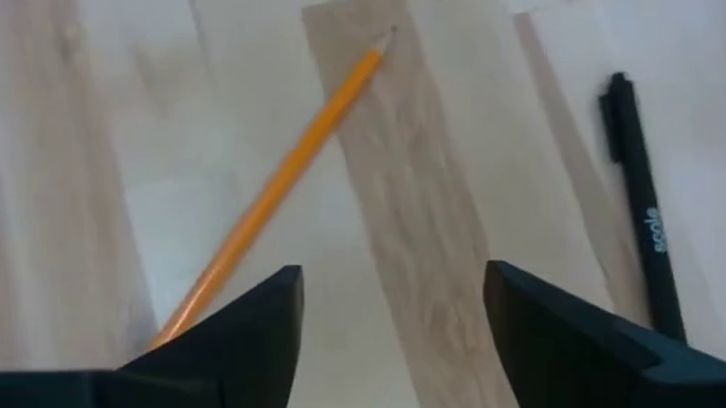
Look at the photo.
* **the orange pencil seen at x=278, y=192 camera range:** 17.7 centimetres
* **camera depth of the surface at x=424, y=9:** 19.6 centimetres
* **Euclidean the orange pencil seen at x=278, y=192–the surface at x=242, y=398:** 11.8 centimetres
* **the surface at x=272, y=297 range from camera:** 8.5 centimetres
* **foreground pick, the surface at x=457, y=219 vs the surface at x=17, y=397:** The surface at x=17, y=397
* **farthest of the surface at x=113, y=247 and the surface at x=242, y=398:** The surface at x=113, y=247
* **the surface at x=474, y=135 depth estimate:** 19.1 centimetres
